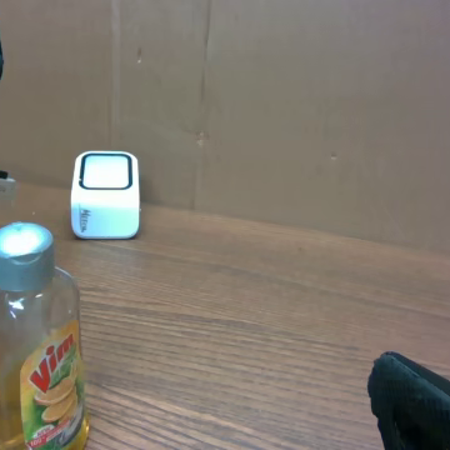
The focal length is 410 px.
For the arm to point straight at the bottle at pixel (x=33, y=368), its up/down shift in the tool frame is 9 centimeters down.
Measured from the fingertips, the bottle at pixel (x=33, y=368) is 15 centimeters away.
